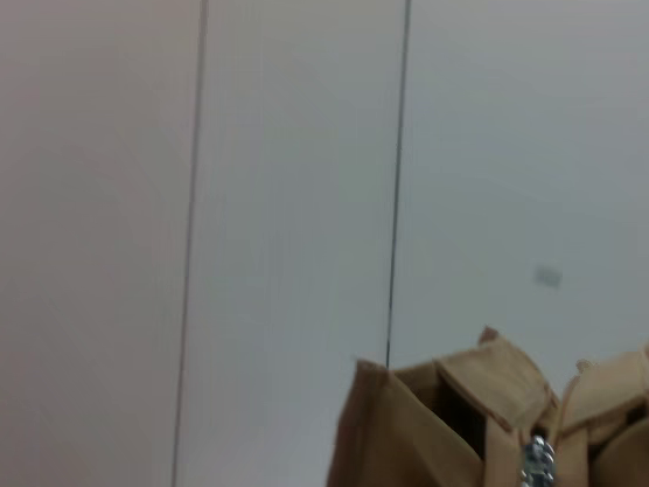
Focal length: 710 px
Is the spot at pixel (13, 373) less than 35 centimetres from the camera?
no
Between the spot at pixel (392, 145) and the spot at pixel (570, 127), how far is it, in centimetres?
22.4 centimetres
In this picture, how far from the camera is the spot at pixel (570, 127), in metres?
0.877 metres
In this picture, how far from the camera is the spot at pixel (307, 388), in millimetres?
775 millimetres
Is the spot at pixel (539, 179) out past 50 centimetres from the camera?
yes
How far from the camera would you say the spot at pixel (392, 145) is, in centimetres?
95.9 centimetres
